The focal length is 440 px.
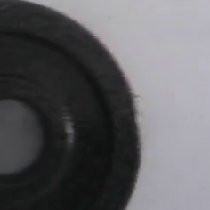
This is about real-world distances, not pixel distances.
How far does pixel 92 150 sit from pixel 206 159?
4.9 cm

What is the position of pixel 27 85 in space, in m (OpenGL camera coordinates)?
(-0.025, 0.006, -0.140)

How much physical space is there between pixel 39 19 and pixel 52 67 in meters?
0.02

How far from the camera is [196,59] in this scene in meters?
0.17

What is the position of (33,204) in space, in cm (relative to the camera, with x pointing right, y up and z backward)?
(-2.3, -3.1, -14.2)

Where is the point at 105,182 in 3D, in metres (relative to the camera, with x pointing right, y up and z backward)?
(0.000, -0.025, -0.146)

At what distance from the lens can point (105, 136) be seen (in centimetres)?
14.6

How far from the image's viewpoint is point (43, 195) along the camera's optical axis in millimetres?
143

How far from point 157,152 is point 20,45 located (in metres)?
0.07

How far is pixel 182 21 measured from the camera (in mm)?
165

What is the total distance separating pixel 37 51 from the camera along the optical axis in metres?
0.14

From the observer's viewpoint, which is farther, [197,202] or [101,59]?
[197,202]

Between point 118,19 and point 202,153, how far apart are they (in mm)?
59

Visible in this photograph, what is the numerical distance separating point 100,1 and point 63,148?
5.4cm

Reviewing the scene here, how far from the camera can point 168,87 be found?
16.5 cm

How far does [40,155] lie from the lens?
143mm

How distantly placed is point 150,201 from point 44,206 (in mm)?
42

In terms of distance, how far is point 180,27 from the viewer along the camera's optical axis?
0.17 m

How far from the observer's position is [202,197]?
0.560ft
